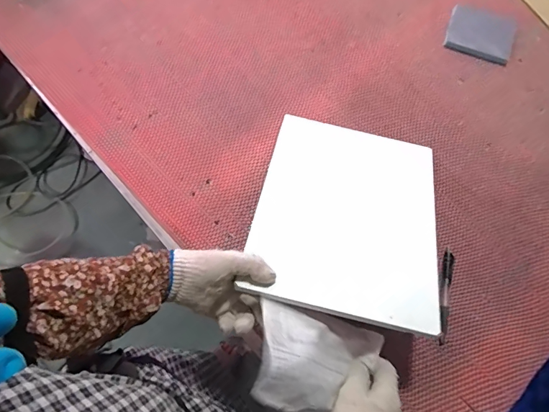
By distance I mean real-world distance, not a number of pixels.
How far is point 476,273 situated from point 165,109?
22.34 inches

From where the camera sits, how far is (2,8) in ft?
2.511

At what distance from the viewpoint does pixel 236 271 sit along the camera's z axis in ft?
1.586

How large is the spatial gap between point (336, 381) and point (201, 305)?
18.7cm

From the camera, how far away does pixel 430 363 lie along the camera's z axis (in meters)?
0.582

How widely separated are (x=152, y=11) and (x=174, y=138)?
269mm

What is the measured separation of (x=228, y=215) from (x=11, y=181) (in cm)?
106.9

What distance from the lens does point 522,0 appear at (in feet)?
2.575

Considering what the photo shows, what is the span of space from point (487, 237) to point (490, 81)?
0.290m

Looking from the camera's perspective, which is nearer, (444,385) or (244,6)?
(444,385)

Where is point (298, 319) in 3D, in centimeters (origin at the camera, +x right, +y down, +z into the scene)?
(3.0, 13.8, 50.0)

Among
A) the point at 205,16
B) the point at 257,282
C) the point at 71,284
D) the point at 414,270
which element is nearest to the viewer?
the point at 71,284

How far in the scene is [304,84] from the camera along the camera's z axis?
28.48 inches

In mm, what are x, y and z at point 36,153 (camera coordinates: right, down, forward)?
(-797, -174, 1372)

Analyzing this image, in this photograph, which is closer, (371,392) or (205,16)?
(371,392)

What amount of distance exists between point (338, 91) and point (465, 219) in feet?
0.988

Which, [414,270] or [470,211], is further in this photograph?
[470,211]

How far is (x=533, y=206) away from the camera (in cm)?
65.4

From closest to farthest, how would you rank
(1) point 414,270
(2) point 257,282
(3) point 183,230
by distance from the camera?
(2) point 257,282 → (1) point 414,270 → (3) point 183,230

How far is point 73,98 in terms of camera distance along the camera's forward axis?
0.710 meters

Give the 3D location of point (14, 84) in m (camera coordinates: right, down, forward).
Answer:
(-0.955, -0.446, 1.509)

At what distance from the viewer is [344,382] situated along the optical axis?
50.9 cm

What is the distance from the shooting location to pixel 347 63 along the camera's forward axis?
0.737m
